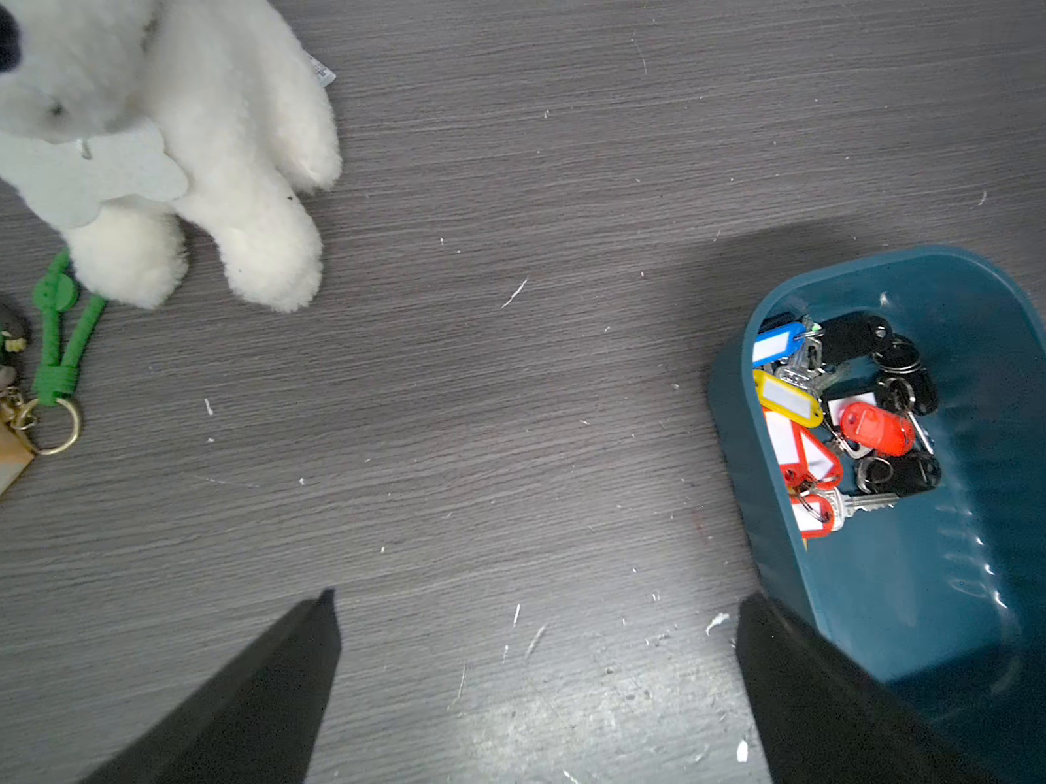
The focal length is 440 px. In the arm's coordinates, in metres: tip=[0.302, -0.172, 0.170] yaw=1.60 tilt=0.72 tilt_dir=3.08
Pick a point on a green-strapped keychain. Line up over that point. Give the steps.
Green-strapped keychain: pixel (54, 385)
Where the gripper would land: (506, 547)
Offset right in the image ≈ -0.250 m
Offset up in the image ≈ 0.083 m
Image right, in the arm's axes = (cos(yaw), sin(yaw)) = (cos(1.60), sin(1.60)) = (-0.029, 1.000)
Image up, in the arm's axes = (-sin(yaw), cos(yaw)) = (-1.000, -0.029)
Move = offset right × image right + offset up × image up = -0.250 × (-0.029, 1.000) + 0.083 × (-1.000, -0.029) = (-0.076, -0.252) m
Target = tip + move = (0.302, -0.172) + (-0.076, -0.252) = (0.226, -0.424) m
Length of the move = √((-0.076)² + (-0.252)²) = 0.263 m
Lined up before moving (within 0.02 m)? 0.263 ≥ 0.02, so no
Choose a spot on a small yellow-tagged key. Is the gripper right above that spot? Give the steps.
Small yellow-tagged key: pixel (782, 396)
Where the gripper would land: (506, 547)
Offset right in the image ≈ 0.160 m
Offset up in the image ≈ 0.078 m
Image right, in the arm's axes = (cos(yaw), sin(yaw)) = (cos(1.60), sin(1.60)) = (-0.029, 1.000)
Image up, in the arm's axes = (-sin(yaw), cos(yaw)) = (-1.000, -0.029)
Move = offset right × image right + offset up × image up = 0.160 × (-0.029, 1.000) + 0.078 × (-1.000, -0.029) = (-0.083, 0.158) m
Target = tip + move = (0.302, -0.172) + (-0.083, 0.158) = (0.219, -0.014) m
Length of the move = √((-0.083)² + 0.158²) = 0.178 m
Lined up (within 0.02 m)? 0.178 ≥ 0.02, so no
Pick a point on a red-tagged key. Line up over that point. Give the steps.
Red-tagged key: pixel (873, 428)
Where the gripper would land: (506, 547)
Offset right in the image ≈ 0.216 m
Offset up in the image ≈ 0.061 m
Image right, in the arm's axes = (cos(yaw), sin(yaw)) = (cos(1.60), sin(1.60)) = (-0.029, 1.000)
Image up, in the arm's axes = (-sin(yaw), cos(yaw)) = (-1.000, -0.029)
Move = offset right × image right + offset up × image up = 0.216 × (-0.029, 1.000) + 0.061 × (-1.000, -0.029) = (-0.067, 0.214) m
Target = tip + move = (0.302, -0.172) + (-0.067, 0.214) = (0.235, 0.042) m
Length of the move = √((-0.067)² + 0.214²) = 0.224 m
Lined up before moving (within 0.02 m)? 0.224 ≥ 0.02, so no
